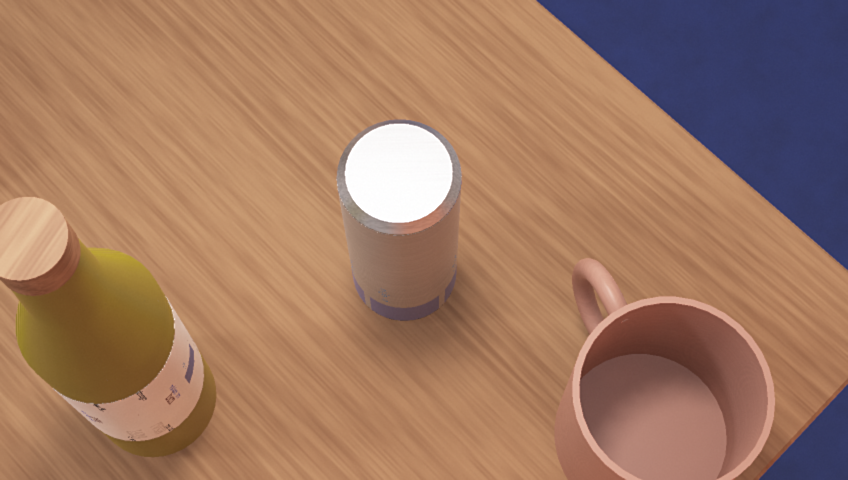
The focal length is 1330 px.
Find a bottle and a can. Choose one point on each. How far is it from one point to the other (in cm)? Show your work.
Bottle: pixel (103, 333), depth ≈ 50.4 cm
Can: pixel (401, 217), depth ≈ 55.4 cm
Gap in the image plane ≈ 12.0 cm
Depth gap = 55.4 − 50.4 = 5.0 cm
Distance = √(gap in the image plane² + depth gap²) = √(12.0² + 5.0²) = 13.0 cm
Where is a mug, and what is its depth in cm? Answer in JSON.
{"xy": [660, 389], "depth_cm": 66.1}
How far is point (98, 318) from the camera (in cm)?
49.8
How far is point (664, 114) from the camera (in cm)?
71.7
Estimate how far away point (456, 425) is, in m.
0.660
